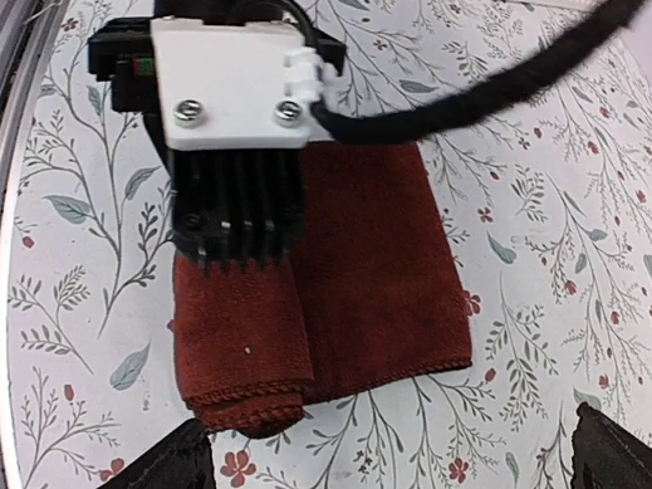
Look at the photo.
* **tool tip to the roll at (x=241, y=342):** 3.5 inches.
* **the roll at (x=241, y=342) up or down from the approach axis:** Down.
